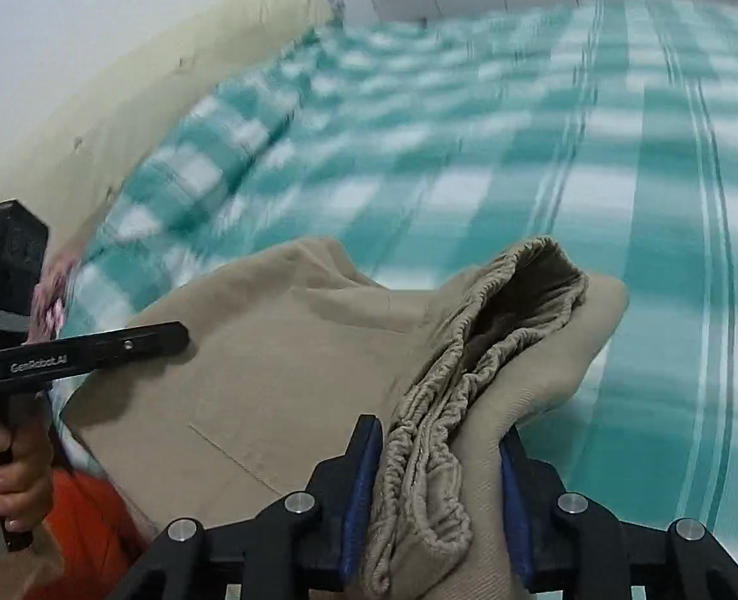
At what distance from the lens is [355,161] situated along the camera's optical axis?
0.608 metres

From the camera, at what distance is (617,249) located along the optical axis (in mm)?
308

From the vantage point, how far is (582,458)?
21.5 centimetres

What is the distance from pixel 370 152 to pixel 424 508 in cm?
59.4

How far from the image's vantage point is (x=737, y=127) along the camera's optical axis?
1.080 ft

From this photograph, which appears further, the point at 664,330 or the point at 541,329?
the point at 664,330

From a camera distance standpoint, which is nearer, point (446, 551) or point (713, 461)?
point (446, 551)

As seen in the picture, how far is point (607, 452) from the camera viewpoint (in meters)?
0.208

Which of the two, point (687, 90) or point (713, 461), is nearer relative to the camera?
point (713, 461)

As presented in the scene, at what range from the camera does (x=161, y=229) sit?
71.6cm

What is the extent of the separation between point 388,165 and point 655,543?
559mm

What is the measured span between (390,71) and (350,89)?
11.2 cm

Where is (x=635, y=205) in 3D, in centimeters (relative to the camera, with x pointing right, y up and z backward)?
(26.4, 10.2, -32.9)

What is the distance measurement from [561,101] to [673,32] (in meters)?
0.555

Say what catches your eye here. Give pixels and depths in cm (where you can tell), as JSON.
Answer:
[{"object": "cream headboard", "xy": [168, 94], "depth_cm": 101.2}, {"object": "checked bed", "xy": [718, 205], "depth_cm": 28.2}, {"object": "pants", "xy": [298, 358]}]

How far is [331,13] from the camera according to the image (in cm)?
147.8

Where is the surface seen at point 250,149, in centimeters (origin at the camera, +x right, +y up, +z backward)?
(-28.6, 34.9, -86.0)

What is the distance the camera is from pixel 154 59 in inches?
38.01
